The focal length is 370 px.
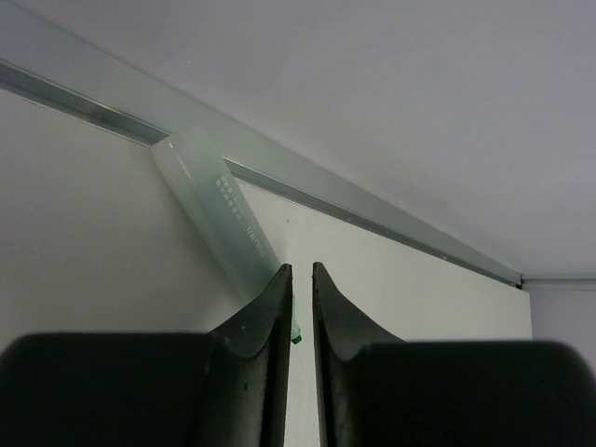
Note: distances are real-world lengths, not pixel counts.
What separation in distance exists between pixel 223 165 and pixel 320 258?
81 millimetres

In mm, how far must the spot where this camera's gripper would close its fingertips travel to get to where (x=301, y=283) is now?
31

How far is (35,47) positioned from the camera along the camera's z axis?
11.4cm

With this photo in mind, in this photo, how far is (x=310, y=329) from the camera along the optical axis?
18.1 cm

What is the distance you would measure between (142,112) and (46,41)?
0.04 meters

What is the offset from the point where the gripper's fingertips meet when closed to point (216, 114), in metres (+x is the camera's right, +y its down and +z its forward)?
(-0.039, -0.071, 0.021)

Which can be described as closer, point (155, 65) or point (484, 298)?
point (155, 65)

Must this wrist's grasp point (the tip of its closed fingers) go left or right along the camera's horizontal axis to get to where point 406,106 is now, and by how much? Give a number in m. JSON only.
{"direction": "right", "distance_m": 0.047}

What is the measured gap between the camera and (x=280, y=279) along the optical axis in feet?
0.40

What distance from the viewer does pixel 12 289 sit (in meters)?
0.09

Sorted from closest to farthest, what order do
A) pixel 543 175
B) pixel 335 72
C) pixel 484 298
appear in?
pixel 335 72 < pixel 543 175 < pixel 484 298

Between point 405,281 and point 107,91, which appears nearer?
point 107,91

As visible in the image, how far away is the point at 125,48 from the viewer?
13.2 centimetres

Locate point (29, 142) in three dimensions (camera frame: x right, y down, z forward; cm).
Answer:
(-7.5, -2.3, 9.9)

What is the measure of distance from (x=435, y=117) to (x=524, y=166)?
3.33 inches

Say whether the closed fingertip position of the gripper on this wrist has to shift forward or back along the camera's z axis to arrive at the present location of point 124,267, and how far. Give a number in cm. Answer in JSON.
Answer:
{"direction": "back", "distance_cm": 3.4}

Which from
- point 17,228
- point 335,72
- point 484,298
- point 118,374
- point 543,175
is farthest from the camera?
point 484,298

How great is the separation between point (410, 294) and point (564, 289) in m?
0.56

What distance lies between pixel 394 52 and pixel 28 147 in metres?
0.12

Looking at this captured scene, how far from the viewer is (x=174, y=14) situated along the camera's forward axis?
0.12 m

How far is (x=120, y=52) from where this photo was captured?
13.5 cm

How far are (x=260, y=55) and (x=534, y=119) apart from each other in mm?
125

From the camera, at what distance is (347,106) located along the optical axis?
16.4cm

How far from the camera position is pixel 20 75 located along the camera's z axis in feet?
0.36

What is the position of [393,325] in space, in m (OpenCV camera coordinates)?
(0.061, 0.068, 0.247)

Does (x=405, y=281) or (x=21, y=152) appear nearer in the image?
(x=21, y=152)

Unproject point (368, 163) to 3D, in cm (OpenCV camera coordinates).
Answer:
(4.0, -3.8, 22.5)
